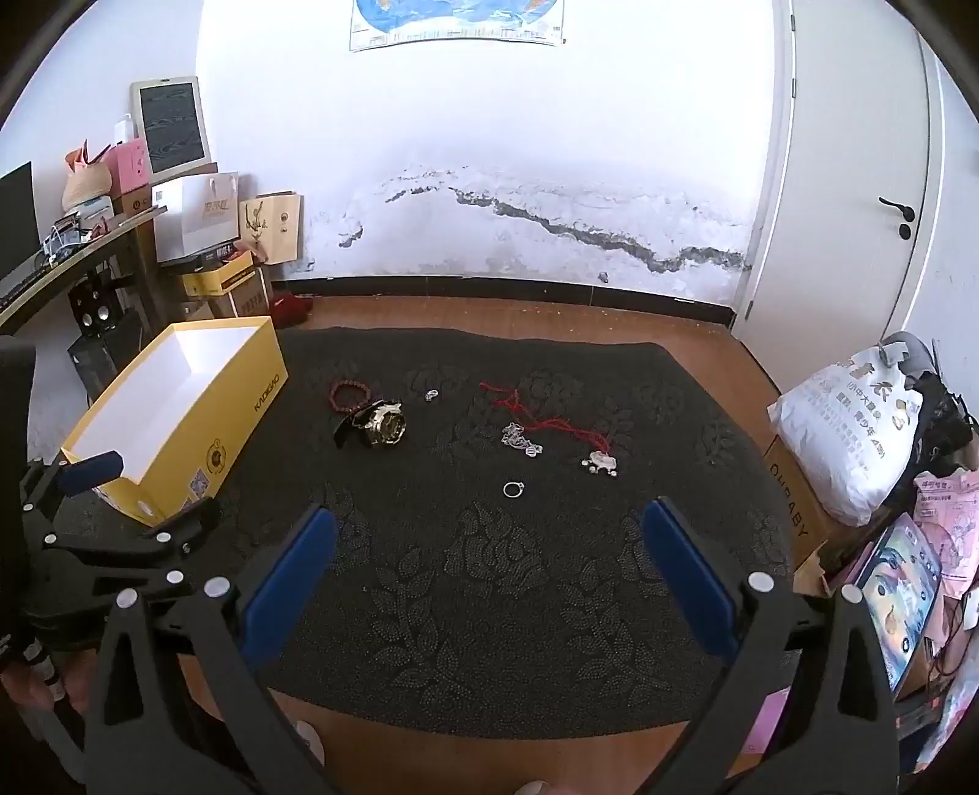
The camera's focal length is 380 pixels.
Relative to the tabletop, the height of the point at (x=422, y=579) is 0.00 m.
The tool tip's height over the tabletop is 0.21 m.
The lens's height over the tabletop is 0.32 m.
